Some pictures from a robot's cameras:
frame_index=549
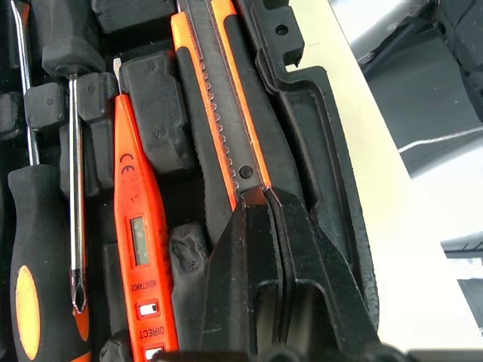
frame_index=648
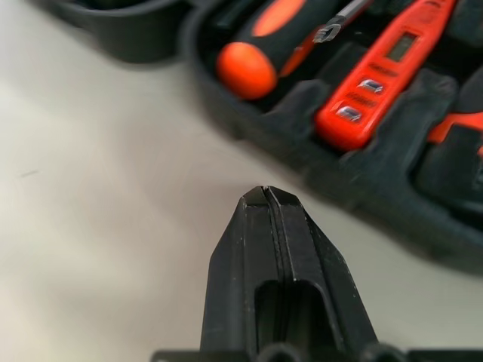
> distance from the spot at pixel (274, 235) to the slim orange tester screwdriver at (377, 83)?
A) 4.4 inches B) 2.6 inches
B
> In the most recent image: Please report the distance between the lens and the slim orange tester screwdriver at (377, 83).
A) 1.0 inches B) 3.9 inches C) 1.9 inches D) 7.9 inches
B
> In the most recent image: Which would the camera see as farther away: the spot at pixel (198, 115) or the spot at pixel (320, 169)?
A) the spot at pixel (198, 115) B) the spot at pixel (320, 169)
A
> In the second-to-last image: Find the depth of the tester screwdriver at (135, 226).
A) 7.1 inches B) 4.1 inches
B
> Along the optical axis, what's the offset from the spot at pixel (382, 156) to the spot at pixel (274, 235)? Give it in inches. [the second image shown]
-0.9 inches
